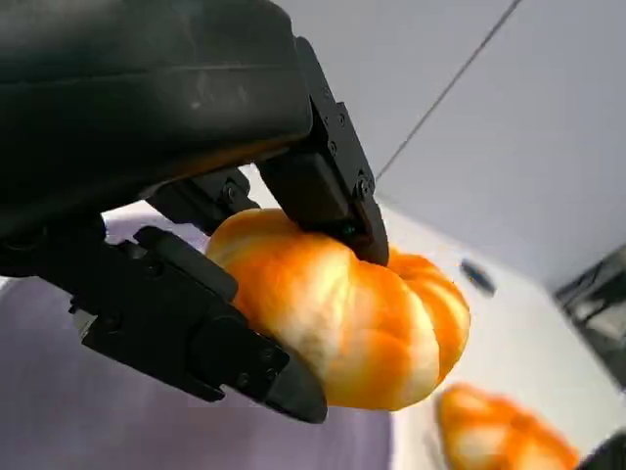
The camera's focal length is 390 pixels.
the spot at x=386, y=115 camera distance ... 41.5 centimetres
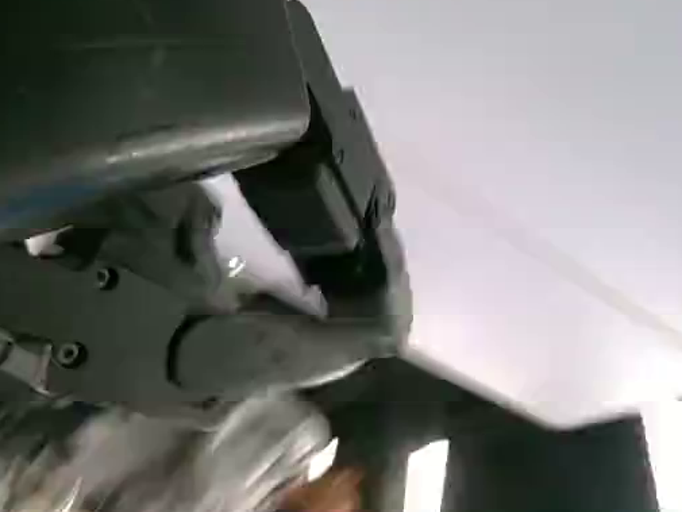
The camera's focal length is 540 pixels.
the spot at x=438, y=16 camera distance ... 53.8 centimetres
